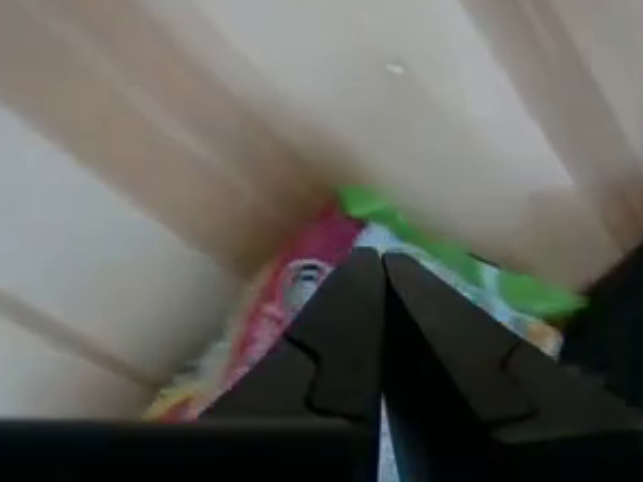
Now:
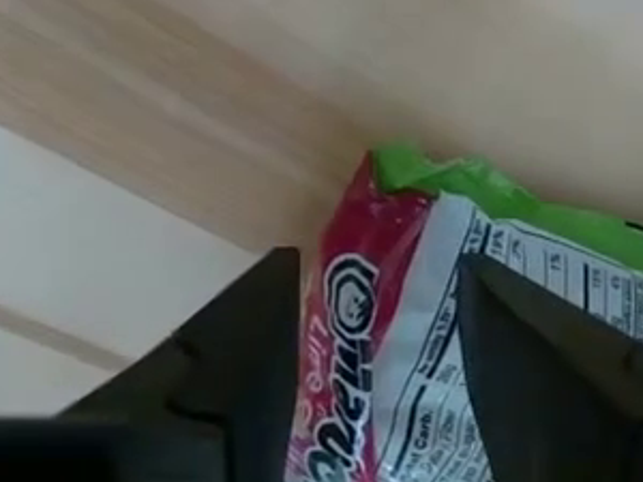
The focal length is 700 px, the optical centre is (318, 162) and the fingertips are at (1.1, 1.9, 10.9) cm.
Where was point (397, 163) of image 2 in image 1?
[353, 200]
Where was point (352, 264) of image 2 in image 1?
[312, 267]
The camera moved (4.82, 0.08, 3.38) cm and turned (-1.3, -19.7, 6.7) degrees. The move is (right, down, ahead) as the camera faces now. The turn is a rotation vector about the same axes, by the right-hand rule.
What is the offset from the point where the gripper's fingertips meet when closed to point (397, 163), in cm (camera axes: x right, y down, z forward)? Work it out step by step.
In image 1: (353, 200)
Lens distortion: small
Corrected for the turn = (353, 200) rotated by (1.3, 19.7, -6.7) degrees = (612, 167)
Parallax in x = 612 - 397 = 215 px
Pixels from centre = 612 - 318 = 294 px
Depth = (focal length · move right - pixels from centre · move ahead) / parallax = (700 · 4.82 - 294 · 3.38) / 215 = (3374 - 993.72) / 215 = 2380.28 / 215 = 11.1 cm
Right of the camera = (x - centre x) · depth / focal length = (397 - 318) · 11.1 / 700 = 1.3 cm
Down from the camera = (y - centre y) · depth / focal length = (163 - 162) · 11.1 / 700 = 0.0 cm
From the fingertips = (right, down, depth) - fingertips = (1.3, 0.0, 11.1) - (1.1, 1.9, 10.9) = (0.2, -1.9, 0.2) cm
Would the fingertips close on that exact spot? maybe
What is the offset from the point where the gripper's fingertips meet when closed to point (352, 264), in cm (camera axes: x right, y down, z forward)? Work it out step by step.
In image 1: (312, 267)
Lens distortion: small
Corrected for the turn = (312, 267) rotated by (1.3, 19.7, -6.7) degrees = (573, 242)
Parallax in x = 573 - 352 = 221 px
Pixels from centre = 573 - 318 = 255 px
Depth = (focal length · move right - pixels from centre · move ahead) / parallax = (700 · 4.82 - 255 · 3.38) / 221 = (3374 - 861.9) / 221 = 2512.1 / 221 = 11.4 cm
Right of the camera = (x - centre x) · depth / focal length = (352 - 318) · 11.4 / 700 = 0.6 cm
Down from the camera = (y - centre y) · depth / focal length = (264 - 162) · 11.4 / 700 = 1.7 cm
From the fingertips = (right, down, depth) - fingertips = (0.6, 1.7, 11.4) - (1.1, 1.9, 10.9) = (-0.5, -0.2, 0.5) cm
Would the fingertips close on that exact spot? maybe
